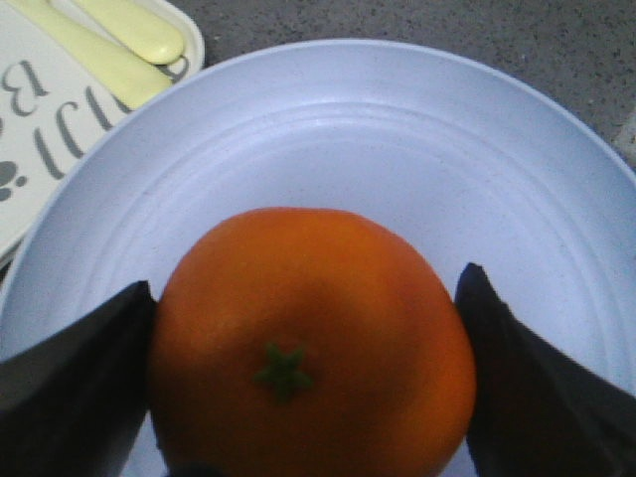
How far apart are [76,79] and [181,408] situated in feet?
0.637

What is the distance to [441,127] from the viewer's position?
0.657 feet

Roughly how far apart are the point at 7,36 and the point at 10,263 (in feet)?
0.406

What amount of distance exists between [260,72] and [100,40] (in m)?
0.092

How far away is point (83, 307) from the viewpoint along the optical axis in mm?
174

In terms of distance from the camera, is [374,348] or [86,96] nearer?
[374,348]

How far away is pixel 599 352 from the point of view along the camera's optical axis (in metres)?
0.167

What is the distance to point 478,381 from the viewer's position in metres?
0.101

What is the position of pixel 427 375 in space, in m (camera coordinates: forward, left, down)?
(0.089, -0.020, 0.029)

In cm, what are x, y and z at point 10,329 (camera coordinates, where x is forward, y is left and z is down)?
(15.7, 9.8, 3.6)

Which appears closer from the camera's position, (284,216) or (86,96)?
(284,216)

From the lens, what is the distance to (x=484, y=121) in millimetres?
194

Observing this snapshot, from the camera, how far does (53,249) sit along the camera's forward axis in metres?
0.170

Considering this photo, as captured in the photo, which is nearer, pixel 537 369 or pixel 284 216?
pixel 537 369

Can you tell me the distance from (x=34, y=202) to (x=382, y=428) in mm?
179

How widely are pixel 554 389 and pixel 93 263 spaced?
0.157m

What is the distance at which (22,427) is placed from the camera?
0.066 meters

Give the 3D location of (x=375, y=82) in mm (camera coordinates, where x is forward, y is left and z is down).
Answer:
(202, -23, -55)

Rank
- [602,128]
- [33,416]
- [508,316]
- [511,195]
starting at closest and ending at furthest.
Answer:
[33,416] → [508,316] → [511,195] → [602,128]

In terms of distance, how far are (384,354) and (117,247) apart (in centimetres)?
13.1

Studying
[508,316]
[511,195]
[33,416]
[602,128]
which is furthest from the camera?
[602,128]

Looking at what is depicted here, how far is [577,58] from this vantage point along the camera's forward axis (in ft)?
0.747

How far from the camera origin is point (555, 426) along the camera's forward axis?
76 mm
